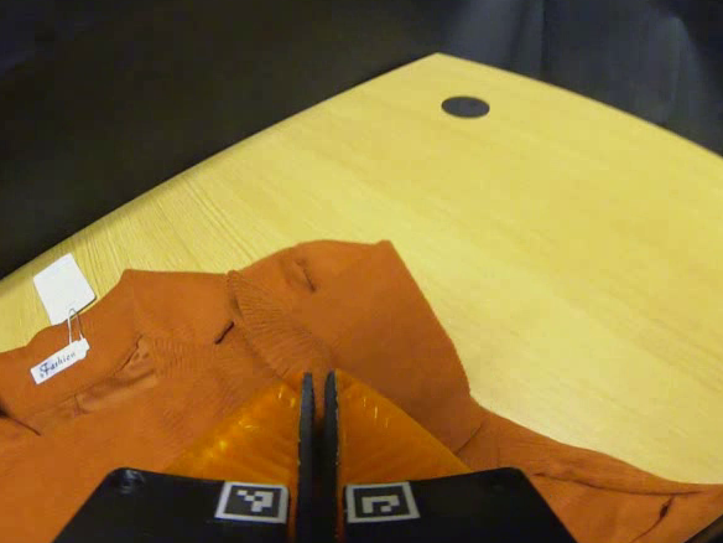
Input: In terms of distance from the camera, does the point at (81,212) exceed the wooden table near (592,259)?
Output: Yes
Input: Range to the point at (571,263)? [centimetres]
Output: 24.1 cm
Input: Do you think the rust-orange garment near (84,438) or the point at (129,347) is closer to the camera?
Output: The rust-orange garment near (84,438)
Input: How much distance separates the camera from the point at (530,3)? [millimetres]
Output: 486 mm
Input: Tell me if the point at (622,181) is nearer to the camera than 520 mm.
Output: Yes
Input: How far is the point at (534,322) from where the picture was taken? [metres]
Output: 0.218 m
